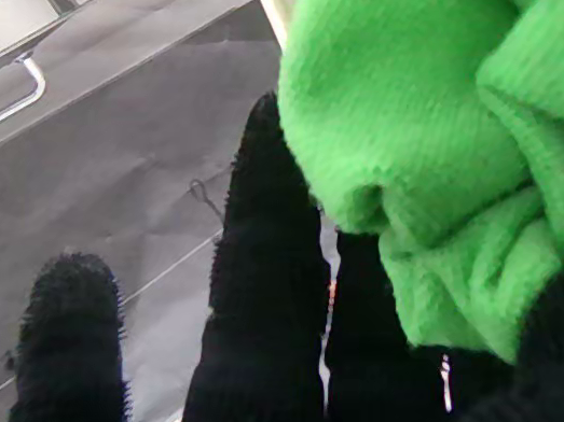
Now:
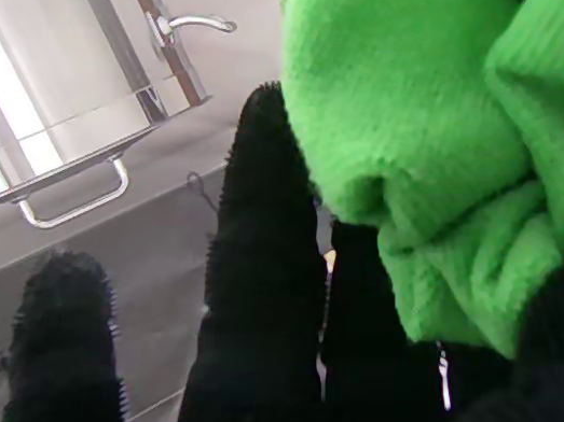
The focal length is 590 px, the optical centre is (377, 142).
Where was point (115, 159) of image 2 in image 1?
[25, 59]
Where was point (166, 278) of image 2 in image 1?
[109, 179]
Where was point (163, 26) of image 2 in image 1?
out of view
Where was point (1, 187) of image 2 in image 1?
out of view
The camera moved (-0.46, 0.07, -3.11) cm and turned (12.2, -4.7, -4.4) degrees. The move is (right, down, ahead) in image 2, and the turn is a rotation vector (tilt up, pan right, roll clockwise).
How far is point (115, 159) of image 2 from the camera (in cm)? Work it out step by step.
In image 1: (25, 59)
Lens distortion: small
Corrected for the turn = (25, 59) rotated by (-12.2, 4.7, 4.4) degrees = (93, 163)
Parallax in x = 93 - 115 = -22 px
Pixels from centre = 93 - 377 = -284 px
Depth = (focal length × move right - pixels from centre × move ahead) / parallax = (590 × (-0.46) - (-284) × (-3.11)) / (-22) = (-271.4 - 883.24) / (-22) = -1154.64 / (-22) = 52.5 cm
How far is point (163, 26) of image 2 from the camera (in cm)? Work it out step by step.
In image 1: out of view, so can't triangulate
Depth ≈ 53.5 cm
